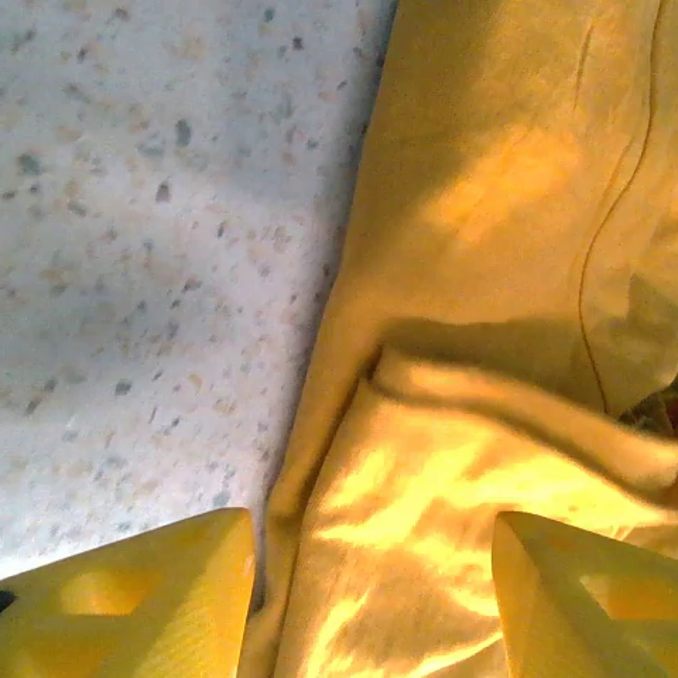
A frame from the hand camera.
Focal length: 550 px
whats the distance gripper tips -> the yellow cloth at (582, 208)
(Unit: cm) about 10.3 centimeters
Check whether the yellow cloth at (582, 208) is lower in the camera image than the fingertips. no
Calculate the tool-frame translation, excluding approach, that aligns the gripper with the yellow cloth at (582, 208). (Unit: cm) 5.5 centimeters right, 3.7 centimeters up
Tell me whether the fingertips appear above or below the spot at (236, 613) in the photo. above
